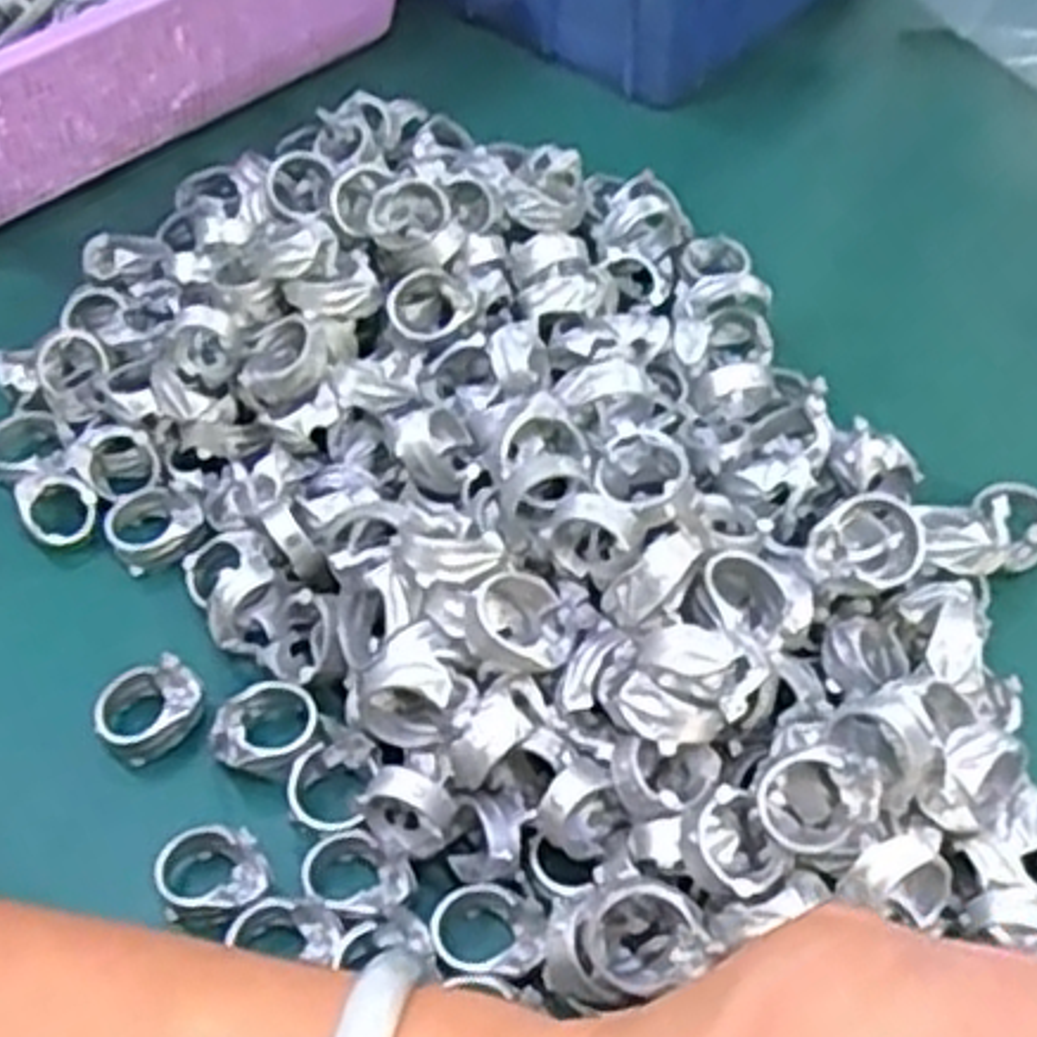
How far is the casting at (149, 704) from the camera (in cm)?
36.6
